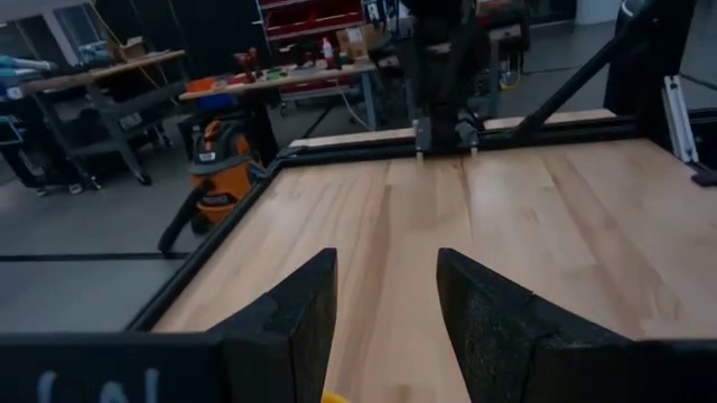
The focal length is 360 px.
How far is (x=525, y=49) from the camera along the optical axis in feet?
1.29

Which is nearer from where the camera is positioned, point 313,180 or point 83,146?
point 313,180

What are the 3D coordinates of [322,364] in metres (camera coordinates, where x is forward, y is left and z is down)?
(0.083, 0.009, 0.037)

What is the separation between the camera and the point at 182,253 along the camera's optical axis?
2271mm

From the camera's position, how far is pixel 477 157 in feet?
2.35

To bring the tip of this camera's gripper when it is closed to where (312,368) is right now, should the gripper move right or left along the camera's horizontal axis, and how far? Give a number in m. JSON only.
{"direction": "left", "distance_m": 0.020}

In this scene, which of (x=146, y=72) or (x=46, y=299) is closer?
(x=46, y=299)

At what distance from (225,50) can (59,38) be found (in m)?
1.86

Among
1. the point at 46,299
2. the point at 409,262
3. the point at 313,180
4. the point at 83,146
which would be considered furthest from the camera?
the point at 83,146

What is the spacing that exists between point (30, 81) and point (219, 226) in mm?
4068

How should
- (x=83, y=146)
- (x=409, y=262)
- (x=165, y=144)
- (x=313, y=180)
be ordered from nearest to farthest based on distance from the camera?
(x=409, y=262) → (x=313, y=180) → (x=83, y=146) → (x=165, y=144)

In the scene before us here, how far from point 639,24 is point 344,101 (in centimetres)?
383.8

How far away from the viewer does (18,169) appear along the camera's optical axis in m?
3.63

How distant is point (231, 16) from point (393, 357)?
14.299ft

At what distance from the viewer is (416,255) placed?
0.48 m

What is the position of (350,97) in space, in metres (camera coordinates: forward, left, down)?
(4.423, 0.132, -1.313)

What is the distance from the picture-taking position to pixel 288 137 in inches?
146.38

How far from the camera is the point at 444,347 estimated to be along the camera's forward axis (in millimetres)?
350

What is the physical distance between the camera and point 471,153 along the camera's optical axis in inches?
28.78

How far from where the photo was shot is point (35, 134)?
3503mm

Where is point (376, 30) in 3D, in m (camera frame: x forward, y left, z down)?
(2.905, -0.129, -1.406)

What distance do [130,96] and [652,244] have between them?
4572mm

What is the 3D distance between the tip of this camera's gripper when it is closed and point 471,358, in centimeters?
3.5

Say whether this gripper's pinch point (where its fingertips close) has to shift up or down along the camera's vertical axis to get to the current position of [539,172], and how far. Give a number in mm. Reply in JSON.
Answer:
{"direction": "up", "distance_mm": 75}

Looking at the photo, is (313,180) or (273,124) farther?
(273,124)

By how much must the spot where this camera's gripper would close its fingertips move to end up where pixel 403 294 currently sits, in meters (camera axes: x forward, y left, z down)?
(0.312, -0.040, 0.085)

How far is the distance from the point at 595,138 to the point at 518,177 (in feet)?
0.69
